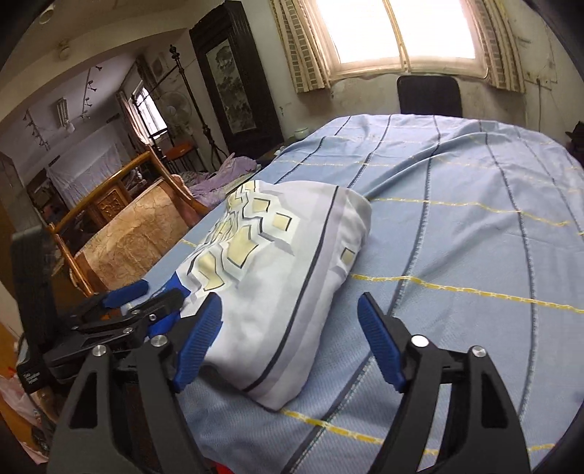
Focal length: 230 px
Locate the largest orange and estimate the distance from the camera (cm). I'd need a view that shows the largest orange, and this one doesn't.
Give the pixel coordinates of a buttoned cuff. This image doesn't seem to have a buttoned cuff in it.
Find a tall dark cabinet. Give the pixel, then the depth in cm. (x=234, y=77), 143 centimetres
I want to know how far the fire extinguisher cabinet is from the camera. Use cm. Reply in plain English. I can't spot any fire extinguisher cabinet.
